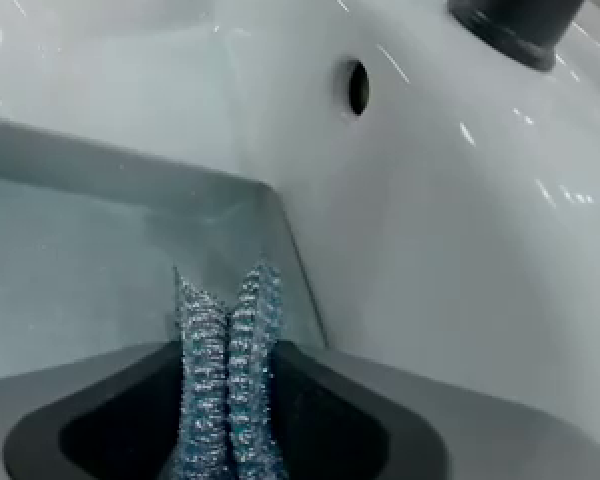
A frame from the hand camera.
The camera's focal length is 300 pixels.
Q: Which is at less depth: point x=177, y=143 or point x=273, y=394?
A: point x=273, y=394
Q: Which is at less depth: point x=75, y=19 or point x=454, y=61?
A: point x=454, y=61
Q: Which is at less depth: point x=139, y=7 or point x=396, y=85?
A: point x=396, y=85
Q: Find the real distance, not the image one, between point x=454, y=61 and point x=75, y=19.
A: about 28.7 centimeters
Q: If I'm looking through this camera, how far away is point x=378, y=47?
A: about 9.6 centimeters
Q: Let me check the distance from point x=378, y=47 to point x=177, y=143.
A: about 13.4 centimeters
